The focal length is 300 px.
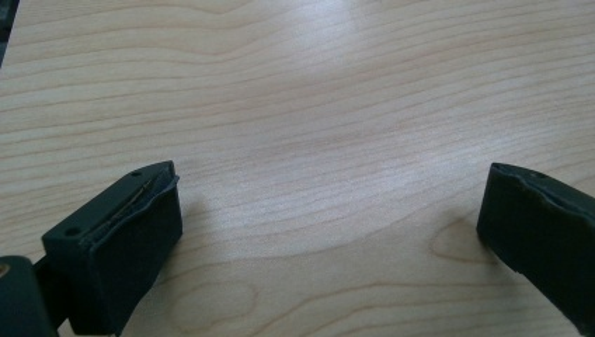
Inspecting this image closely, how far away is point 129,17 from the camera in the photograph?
0.139 m

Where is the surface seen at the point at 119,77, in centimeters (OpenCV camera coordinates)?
(-7.3, -3.7, 12.4)

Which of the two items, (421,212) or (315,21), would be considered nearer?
(421,212)

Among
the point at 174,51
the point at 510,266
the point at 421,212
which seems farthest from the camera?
the point at 174,51

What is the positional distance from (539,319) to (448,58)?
0.324 ft

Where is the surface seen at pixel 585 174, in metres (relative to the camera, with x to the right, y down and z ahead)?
(0.101, 0.002, 0.105)

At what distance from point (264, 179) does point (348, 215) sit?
0.031m

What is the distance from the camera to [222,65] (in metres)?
0.126

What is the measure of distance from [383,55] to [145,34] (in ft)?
0.346

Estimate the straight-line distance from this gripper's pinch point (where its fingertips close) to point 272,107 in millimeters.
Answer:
36

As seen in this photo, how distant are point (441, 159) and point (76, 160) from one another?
131mm

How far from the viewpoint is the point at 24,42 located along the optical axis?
0.437ft

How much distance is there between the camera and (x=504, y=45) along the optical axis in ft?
0.428

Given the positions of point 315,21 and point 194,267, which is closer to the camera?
point 194,267

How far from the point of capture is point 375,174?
10.5 centimetres

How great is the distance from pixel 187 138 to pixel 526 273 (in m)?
0.109

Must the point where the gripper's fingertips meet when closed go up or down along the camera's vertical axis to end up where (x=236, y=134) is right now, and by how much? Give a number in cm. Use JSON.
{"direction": "up", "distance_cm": 1.9}

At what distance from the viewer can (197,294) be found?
9.0 centimetres

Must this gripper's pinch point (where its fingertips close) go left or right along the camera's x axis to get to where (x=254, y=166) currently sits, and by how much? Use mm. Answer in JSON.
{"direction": "left", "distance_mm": 25}

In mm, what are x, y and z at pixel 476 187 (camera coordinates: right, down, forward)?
(62, 7, 103)

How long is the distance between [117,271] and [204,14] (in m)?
0.121

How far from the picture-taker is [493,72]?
0.407 ft

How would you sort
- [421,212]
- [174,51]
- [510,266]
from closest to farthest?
1. [510,266]
2. [421,212]
3. [174,51]

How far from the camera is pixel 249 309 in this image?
3.47 inches

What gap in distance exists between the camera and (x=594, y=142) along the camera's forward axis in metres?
0.110

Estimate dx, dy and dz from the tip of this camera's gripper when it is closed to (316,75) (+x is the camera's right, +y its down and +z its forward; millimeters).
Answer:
(-2, -45, 12)

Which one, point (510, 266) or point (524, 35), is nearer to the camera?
point (510, 266)
